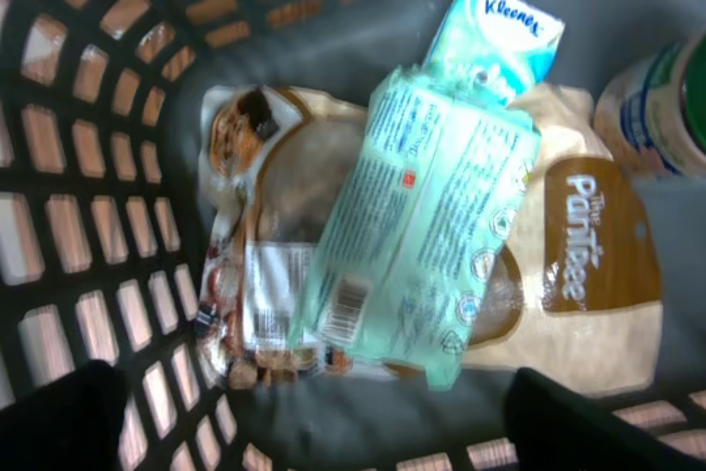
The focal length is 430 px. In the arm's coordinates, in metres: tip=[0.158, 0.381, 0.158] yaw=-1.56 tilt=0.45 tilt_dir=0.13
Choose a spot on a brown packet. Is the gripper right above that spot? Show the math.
Brown packet: at (570, 308)
Where the gripper would land: (322, 317)
Offset right in the image ≈ 0.109 m
Offset up in the image ≈ 0.002 m
Image right, in the arm's axes = (cos(yaw), sin(yaw)) = (cos(-1.56), sin(-1.56)) = (0.011, -1.000)
Image up, in the arm's axes = (-sin(yaw), cos(yaw)) = (1.000, 0.011)
Move = offset right × image right + offset up × image up = 0.109 × (0.011, -1.000) + 0.002 × (1.000, 0.011) = (0.003, -0.109) m
Goal = tip + move = (0.158, 0.381) + (0.003, -0.109) = (0.161, 0.272) m
Distance to move = √(0.003² + (-0.109)²) = 0.109 m
Lined up (within 0.02 m)? 0.109 ≥ 0.02, so no
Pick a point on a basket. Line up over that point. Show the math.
Basket: at (54, 215)
Where the gripper would land: (322, 317)
Offset right in the image ≈ -0.088 m
Offset up in the image ≈ 0.040 m
Image right, in the arm's axes = (cos(yaw), sin(yaw)) = (cos(-1.56), sin(-1.56)) = (0.011, -1.000)
Image up, in the arm's axes = (-sin(yaw), cos(yaw)) = (1.000, 0.011)
Move = offset right × image right + offset up × image up = -0.088 × (0.011, -1.000) + 0.040 × (1.000, 0.011) = (0.039, 0.088) m
Goal = tip + move = (0.158, 0.381) + (0.039, 0.088) = (0.197, 0.469) m
Distance to move = √(0.039² + 0.088²) = 0.096 m
Lined up already (within 0.02 m)? 0.096 ≥ 0.02, so no
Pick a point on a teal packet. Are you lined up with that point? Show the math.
Teal packet: at (411, 242)
Where the gripper would land: (322, 317)
Offset right in the image ≈ 0.035 m
Offset up in the image ≈ 0.031 m
Image right, in the arm's axes = (cos(yaw), sin(yaw)) = (cos(-1.56), sin(-1.56)) = (0.011, -1.000)
Image up, in the arm's axes = (-sin(yaw), cos(yaw)) = (1.000, 0.011)
Move = offset right × image right + offset up × image up = 0.035 × (0.011, -1.000) + 0.031 × (1.000, 0.011) = (0.031, -0.035) m
Goal = tip + move = (0.158, 0.381) + (0.031, -0.035) = (0.189, 0.346) m
Distance to move = √(0.031² + (-0.035)²) = 0.047 m
Lined up (within 0.02 m)? 0.047 ≥ 0.02, so no
